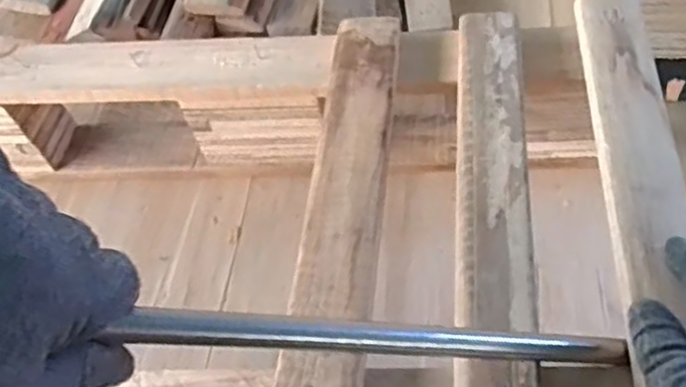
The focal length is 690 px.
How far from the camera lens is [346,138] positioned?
0.502m

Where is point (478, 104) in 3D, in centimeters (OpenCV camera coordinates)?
(10.2, -6.7, 49.9)

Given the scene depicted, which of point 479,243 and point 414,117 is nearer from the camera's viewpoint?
point 479,243

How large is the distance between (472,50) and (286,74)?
15.5 centimetres

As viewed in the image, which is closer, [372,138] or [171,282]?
[372,138]

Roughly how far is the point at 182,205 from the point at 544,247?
0.334 meters

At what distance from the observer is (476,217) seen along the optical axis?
1.455 feet

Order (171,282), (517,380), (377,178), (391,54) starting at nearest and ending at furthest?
(517,380) < (377,178) < (391,54) < (171,282)

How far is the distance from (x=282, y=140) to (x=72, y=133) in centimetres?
23.1

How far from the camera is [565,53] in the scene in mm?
539

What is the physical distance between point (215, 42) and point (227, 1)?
0.112 meters

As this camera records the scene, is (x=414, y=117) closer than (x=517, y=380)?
No

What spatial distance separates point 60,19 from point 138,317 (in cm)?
56.4

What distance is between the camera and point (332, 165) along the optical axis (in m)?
0.491

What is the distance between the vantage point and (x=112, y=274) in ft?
0.920

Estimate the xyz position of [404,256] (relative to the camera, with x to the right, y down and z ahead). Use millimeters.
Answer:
(54, 53, 590)

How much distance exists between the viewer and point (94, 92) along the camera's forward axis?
1.990 feet

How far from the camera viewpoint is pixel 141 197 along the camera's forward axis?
2.218 feet

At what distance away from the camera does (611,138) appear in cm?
44.3

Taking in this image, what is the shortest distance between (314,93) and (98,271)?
0.323 metres

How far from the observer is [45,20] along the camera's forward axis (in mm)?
782

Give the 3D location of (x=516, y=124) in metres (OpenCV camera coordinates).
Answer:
(0.126, -0.050, 0.483)

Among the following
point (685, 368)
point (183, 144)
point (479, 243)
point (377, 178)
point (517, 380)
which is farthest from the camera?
point (183, 144)
